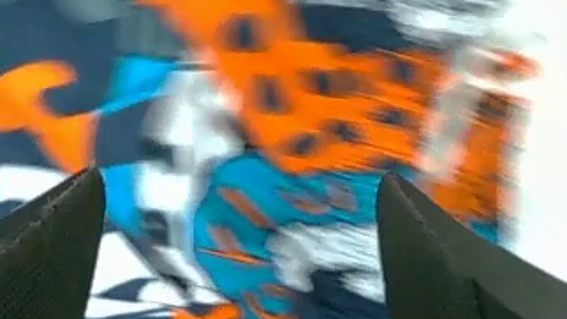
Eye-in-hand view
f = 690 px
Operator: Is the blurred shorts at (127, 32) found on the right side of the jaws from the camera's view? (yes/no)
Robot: no
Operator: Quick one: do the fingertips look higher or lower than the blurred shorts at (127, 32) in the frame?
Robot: Lower.
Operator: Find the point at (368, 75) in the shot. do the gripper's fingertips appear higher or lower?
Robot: Lower.
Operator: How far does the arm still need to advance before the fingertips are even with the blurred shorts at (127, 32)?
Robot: 88mm.
